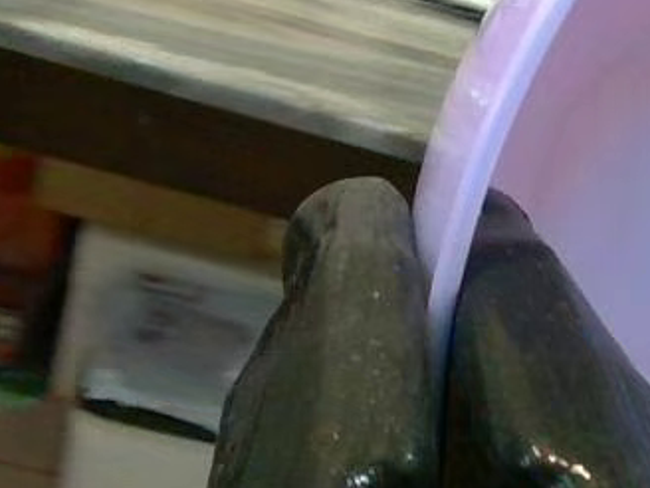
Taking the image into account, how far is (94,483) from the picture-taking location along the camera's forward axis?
0.939m

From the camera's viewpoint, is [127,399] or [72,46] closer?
[72,46]

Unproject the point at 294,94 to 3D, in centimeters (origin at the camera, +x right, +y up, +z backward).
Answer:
(-1.7, 8.9, -47.1)

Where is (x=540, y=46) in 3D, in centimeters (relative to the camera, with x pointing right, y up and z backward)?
(1.9, 1.7, -6.8)

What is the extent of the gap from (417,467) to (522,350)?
0.013 meters

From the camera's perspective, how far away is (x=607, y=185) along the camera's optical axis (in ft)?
0.398

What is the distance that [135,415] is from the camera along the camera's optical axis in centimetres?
87.8

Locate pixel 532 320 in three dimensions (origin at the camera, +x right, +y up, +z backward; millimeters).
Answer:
(17, -6, -66)

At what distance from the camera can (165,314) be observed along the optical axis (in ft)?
3.142

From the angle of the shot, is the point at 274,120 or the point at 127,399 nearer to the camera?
the point at 274,120

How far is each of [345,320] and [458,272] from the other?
0.041 feet

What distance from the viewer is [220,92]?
45.7 cm

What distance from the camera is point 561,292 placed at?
0.068 metres

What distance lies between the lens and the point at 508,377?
0.205 feet

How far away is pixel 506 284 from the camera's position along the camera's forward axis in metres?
0.069

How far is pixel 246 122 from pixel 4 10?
0.152 m

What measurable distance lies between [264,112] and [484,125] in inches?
15.84

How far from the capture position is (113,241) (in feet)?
3.343

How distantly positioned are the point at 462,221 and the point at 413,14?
0.742m

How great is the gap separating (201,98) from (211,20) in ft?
0.386
